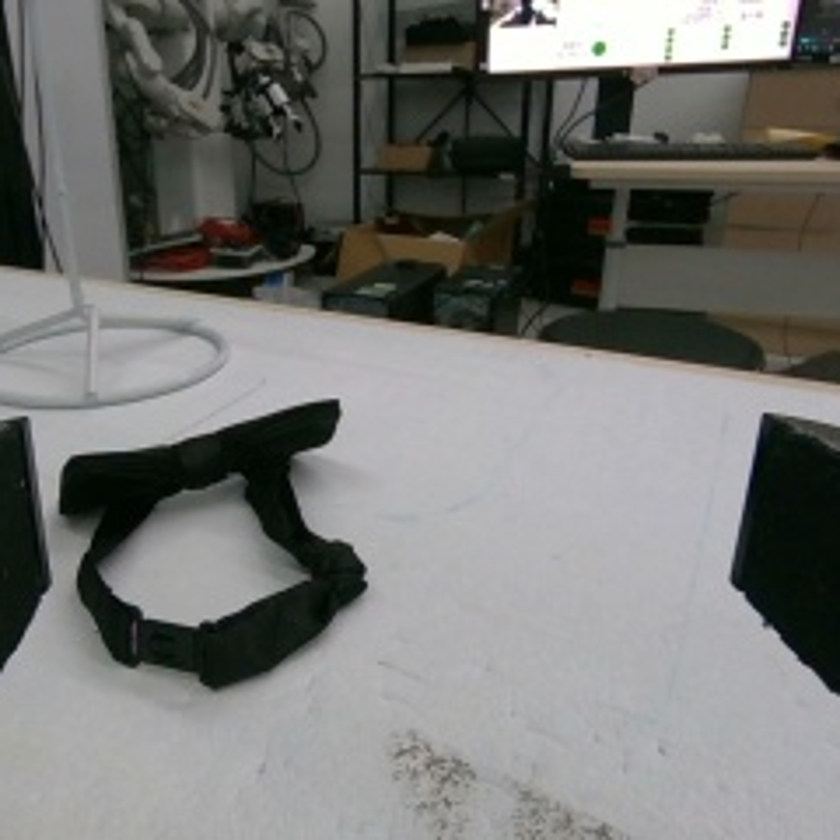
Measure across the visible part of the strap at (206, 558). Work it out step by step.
Real size ≈ 6.9 cm
Edge pixels: (77, 588), (313, 534)
Size in the image = √((313 - 77)² + (588 - 534)²) = 242 px
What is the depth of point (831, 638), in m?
0.068
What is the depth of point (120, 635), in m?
0.193
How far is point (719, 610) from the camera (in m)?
0.208
